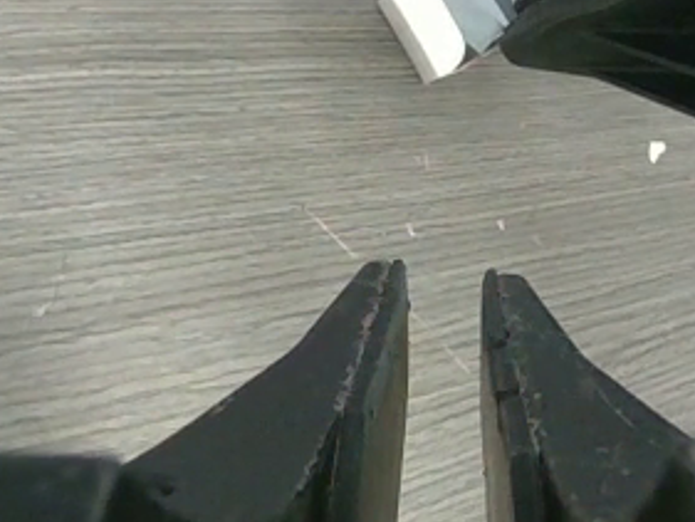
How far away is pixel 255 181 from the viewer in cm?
28.7

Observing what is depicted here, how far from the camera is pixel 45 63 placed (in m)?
0.26

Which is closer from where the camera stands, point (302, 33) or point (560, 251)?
point (302, 33)

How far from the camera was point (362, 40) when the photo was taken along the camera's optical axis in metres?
0.31

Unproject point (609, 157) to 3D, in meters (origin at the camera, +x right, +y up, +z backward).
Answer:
(0.091, 0.036, -0.360)

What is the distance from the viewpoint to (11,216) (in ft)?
0.83

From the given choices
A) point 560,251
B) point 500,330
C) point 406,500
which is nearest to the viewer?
point 500,330

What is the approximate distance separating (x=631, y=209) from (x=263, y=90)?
142 millimetres

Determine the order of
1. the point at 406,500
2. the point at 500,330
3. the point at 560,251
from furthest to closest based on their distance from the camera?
the point at 560,251
the point at 406,500
the point at 500,330

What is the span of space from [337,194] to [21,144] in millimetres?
86

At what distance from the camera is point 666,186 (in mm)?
373

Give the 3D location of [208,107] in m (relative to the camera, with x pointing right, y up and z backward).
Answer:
(-0.035, 0.041, -0.283)

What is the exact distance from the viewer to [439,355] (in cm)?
30.8

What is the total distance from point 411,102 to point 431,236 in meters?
0.04

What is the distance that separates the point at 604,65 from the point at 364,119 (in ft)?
0.23

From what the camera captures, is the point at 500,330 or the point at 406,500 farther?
the point at 406,500

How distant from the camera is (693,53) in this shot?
0.26 m

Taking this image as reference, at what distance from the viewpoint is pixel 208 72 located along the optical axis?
0.936ft

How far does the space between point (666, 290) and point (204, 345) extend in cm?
17.2

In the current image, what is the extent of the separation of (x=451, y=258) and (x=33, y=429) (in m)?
0.13

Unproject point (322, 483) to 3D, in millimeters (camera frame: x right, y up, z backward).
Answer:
(-1, -15, -76)

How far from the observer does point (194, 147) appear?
27.9cm
